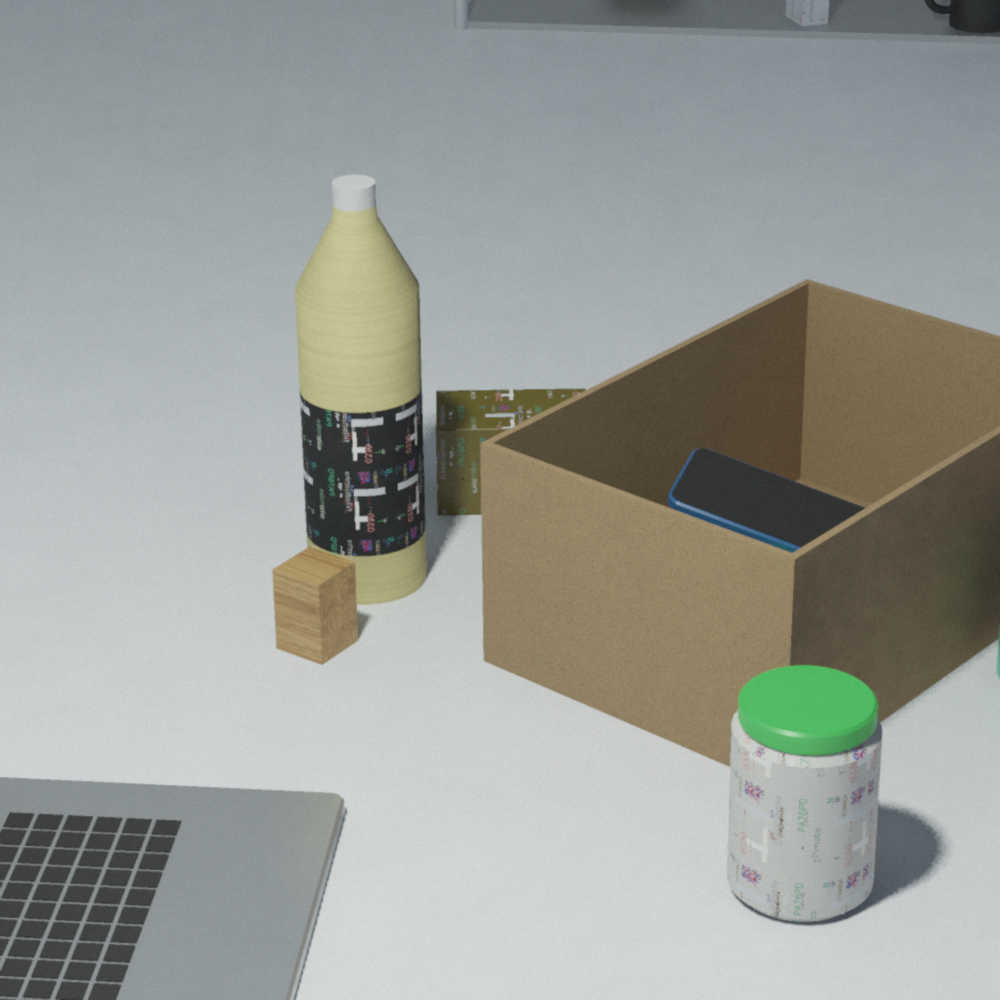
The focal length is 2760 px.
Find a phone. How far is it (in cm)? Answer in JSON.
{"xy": [755, 501], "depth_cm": 194.1}
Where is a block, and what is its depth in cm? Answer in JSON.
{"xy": [315, 605], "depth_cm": 192.2}
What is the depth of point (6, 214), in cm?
274.0
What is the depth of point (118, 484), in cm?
220.0
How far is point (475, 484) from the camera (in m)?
2.133
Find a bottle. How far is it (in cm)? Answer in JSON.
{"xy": [362, 399], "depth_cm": 194.5}
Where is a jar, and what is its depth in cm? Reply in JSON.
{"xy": [804, 793], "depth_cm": 161.5}
